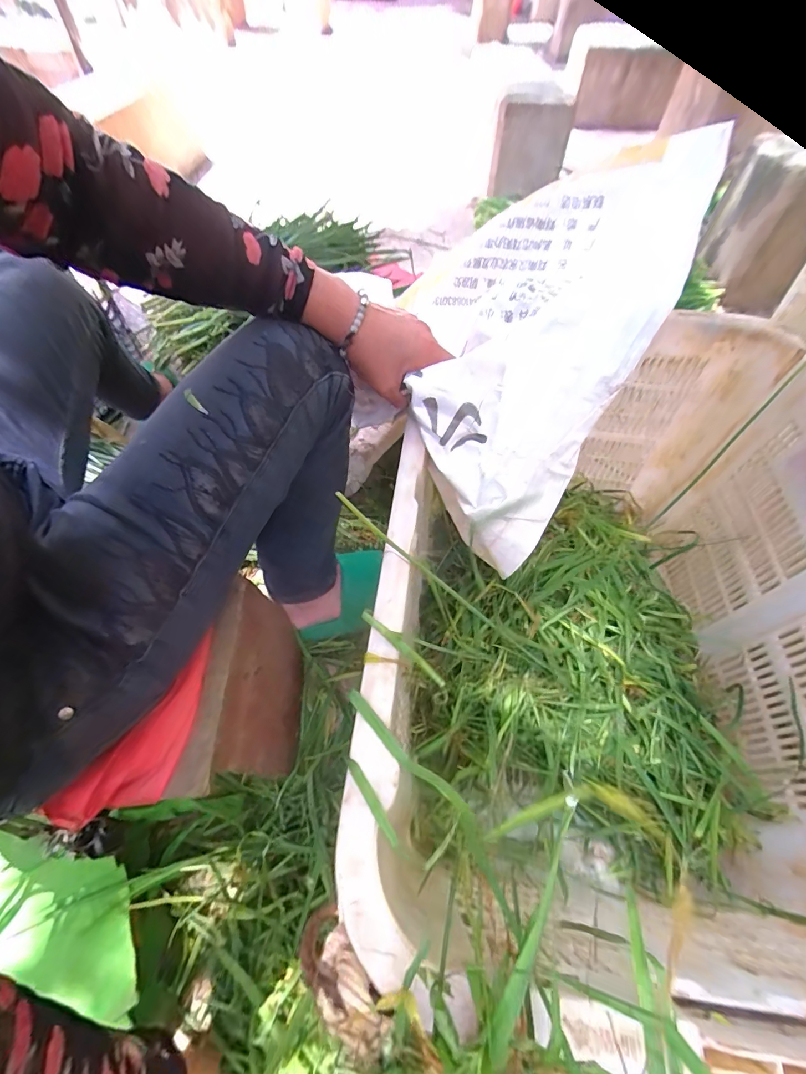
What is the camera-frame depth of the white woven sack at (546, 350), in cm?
40.4
